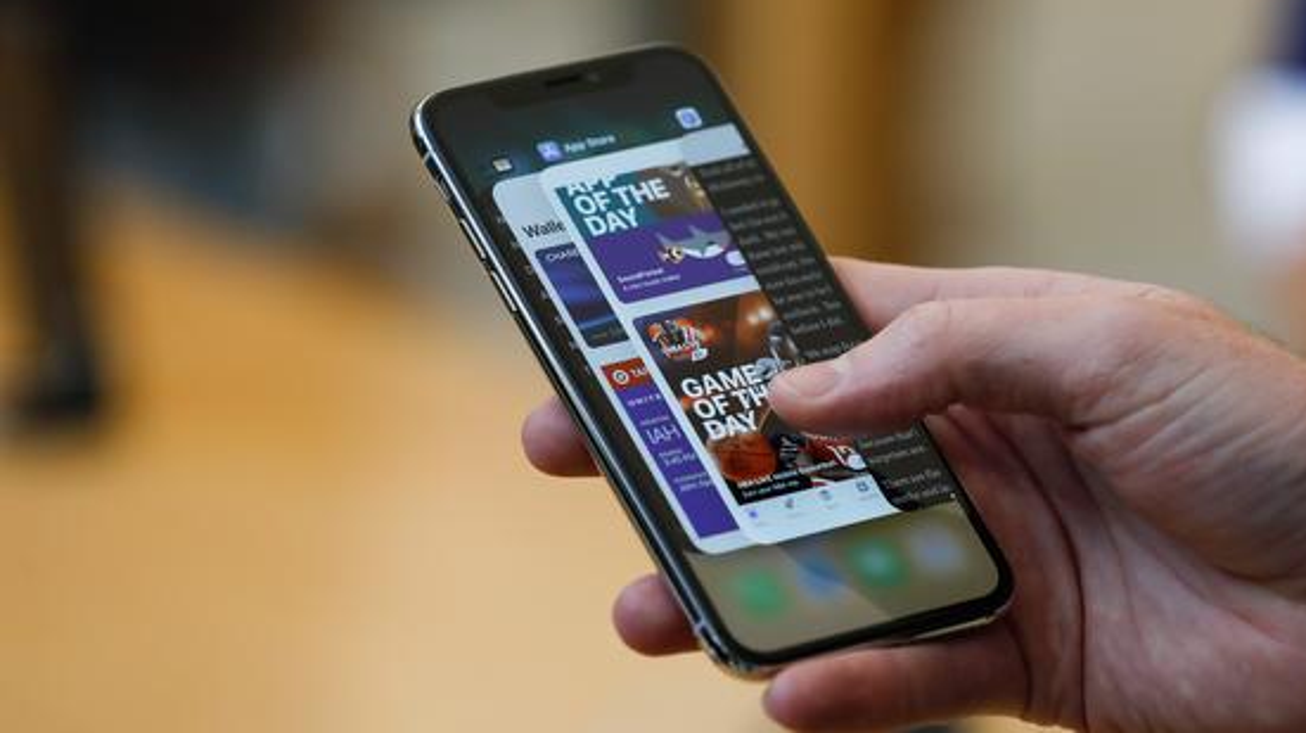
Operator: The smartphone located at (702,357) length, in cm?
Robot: 15.3 cm
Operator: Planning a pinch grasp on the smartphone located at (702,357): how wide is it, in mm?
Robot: 66 mm
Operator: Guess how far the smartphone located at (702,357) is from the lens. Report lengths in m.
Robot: 0.825 m
